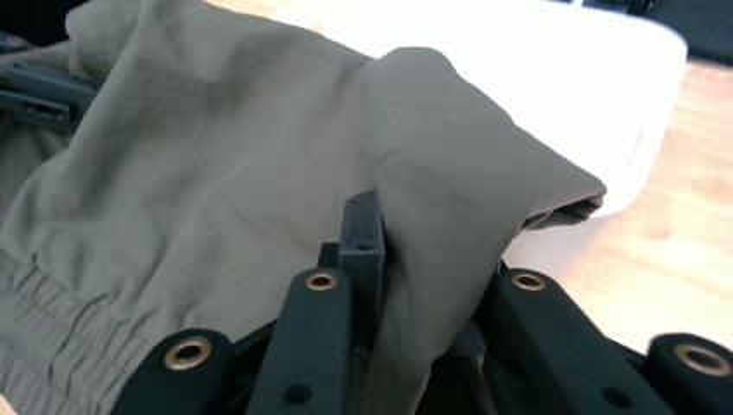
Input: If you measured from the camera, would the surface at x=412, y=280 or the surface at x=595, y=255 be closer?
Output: surface at x=412, y=280
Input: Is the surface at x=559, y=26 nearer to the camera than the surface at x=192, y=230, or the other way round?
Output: surface at x=192, y=230
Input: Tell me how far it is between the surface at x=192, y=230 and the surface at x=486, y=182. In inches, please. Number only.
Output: 4.3
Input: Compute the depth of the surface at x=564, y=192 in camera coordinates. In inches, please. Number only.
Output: 3.2
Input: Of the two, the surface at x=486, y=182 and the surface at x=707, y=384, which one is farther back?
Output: surface at x=486, y=182
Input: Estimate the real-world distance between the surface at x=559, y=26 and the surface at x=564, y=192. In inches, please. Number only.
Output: 10.7
